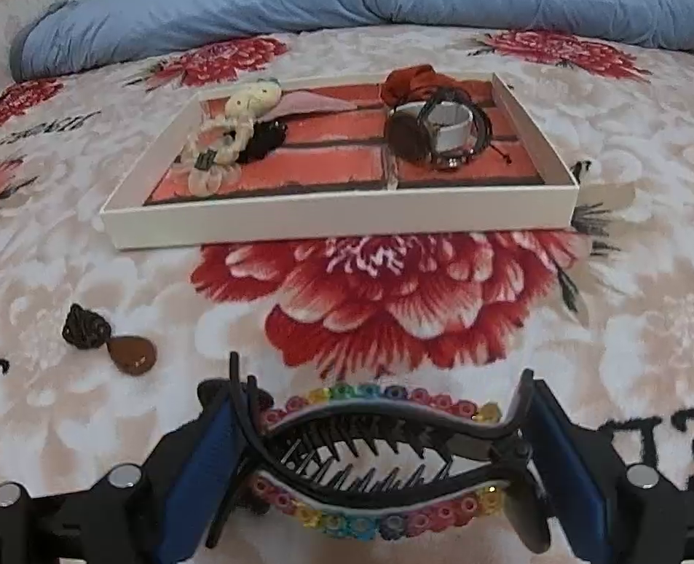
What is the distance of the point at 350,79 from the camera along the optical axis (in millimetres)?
445

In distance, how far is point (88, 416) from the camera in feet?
0.692

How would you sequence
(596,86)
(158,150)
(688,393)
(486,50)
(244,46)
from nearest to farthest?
(688,393) < (158,150) < (596,86) < (486,50) < (244,46)

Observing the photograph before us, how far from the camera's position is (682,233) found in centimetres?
26.0

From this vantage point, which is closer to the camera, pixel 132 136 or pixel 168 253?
pixel 168 253

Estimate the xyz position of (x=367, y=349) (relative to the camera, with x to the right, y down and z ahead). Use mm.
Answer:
(10, 35, 230)

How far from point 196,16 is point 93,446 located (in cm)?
84.5

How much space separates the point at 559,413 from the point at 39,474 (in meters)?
0.242

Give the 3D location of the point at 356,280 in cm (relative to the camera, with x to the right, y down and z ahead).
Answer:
(0.6, -0.1, 27.0)

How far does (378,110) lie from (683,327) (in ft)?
1.154

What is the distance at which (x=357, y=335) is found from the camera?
237 millimetres

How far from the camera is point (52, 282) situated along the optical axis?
293 mm

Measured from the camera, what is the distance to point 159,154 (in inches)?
14.82

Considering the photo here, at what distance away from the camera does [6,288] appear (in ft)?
0.960

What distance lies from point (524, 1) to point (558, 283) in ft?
2.207

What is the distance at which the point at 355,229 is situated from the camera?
28.9 centimetres

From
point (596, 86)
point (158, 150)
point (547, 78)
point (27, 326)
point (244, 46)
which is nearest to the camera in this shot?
point (27, 326)

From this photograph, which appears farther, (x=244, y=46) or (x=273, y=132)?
(x=244, y=46)

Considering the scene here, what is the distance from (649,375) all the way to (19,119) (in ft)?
3.465

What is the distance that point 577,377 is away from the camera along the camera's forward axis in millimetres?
200

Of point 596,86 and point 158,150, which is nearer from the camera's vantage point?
point 158,150

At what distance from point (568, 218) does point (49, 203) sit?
47.1cm

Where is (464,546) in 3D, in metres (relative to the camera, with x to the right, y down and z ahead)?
(0.043, 0.103, 0.149)
